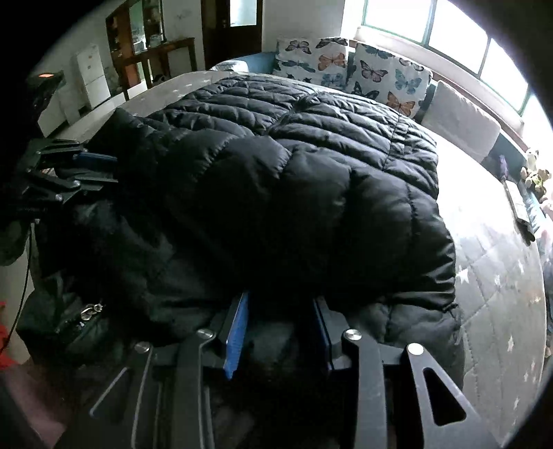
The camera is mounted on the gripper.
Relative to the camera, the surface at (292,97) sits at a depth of 30 centimeters.
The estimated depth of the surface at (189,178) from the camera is 14 centimeters.
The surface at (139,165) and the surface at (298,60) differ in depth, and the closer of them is the surface at (139,165).
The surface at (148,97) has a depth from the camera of 39 centimeters.
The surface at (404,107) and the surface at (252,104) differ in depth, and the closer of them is the surface at (252,104).
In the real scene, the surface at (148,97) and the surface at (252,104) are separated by 37 centimeters, point to point.
